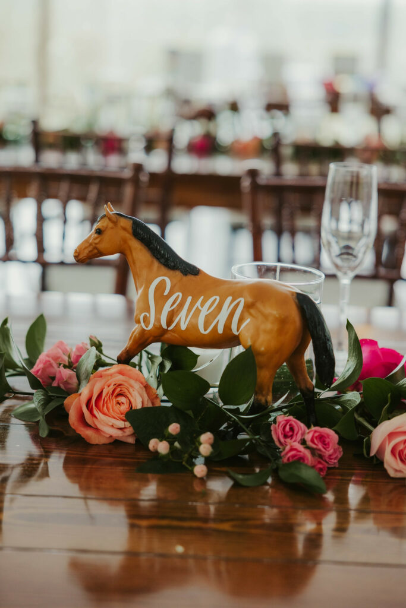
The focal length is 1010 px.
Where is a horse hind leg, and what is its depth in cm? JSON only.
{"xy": [303, 383], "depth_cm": 96.8}
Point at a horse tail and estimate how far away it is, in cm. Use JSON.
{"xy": [318, 338], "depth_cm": 93.8}
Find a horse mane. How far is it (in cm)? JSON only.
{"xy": [158, 247], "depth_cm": 97.8}
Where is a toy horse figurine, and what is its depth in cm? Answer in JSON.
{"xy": [212, 309], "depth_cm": 95.2}
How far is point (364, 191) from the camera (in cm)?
122.9
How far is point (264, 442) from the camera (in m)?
0.949
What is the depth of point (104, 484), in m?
0.901
